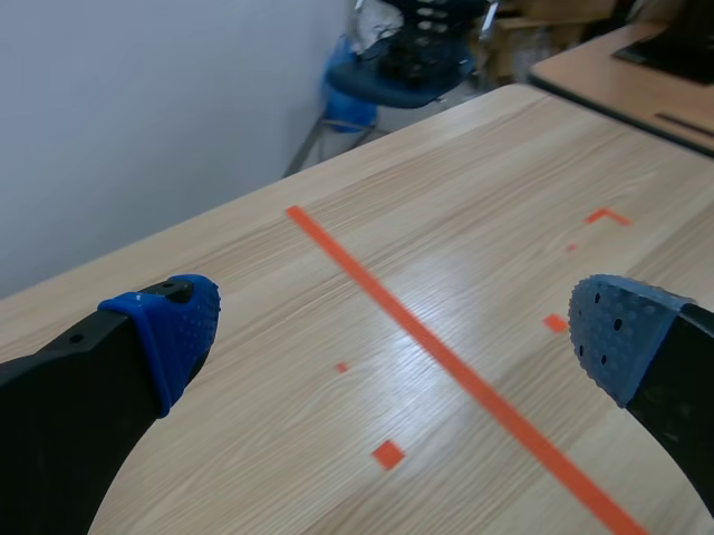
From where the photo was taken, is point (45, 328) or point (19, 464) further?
point (45, 328)

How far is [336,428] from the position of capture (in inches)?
14.56

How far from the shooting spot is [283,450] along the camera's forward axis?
35.8cm

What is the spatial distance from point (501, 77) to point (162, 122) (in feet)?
5.753

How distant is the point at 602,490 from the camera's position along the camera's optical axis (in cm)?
33.1

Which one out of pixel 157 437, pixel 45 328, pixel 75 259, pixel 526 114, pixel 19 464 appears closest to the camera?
pixel 19 464

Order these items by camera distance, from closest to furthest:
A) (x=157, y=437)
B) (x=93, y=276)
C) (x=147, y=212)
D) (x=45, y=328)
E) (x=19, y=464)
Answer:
(x=19, y=464), (x=157, y=437), (x=45, y=328), (x=93, y=276), (x=147, y=212)

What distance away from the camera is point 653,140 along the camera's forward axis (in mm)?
667

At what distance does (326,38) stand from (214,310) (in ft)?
5.838

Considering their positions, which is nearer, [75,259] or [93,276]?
[93,276]

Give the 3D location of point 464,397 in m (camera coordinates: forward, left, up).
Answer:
(0.386, -0.092, -0.107)

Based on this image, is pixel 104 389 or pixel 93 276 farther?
pixel 93 276

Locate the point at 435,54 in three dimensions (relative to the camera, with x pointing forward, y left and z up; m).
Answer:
(1.524, -0.261, 0.778)

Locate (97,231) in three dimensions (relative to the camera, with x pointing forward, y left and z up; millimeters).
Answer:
(914, 553, 95)

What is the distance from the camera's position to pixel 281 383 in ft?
1.312

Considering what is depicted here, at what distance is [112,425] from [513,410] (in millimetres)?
357

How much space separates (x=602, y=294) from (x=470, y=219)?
0.467 metres

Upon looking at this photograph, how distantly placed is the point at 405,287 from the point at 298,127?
1.408 m

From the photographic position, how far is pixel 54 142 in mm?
779

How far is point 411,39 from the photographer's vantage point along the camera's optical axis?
1.568 m

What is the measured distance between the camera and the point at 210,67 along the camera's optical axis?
111.8 cm

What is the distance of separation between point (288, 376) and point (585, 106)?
0.702 metres

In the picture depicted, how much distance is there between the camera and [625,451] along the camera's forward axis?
351 mm
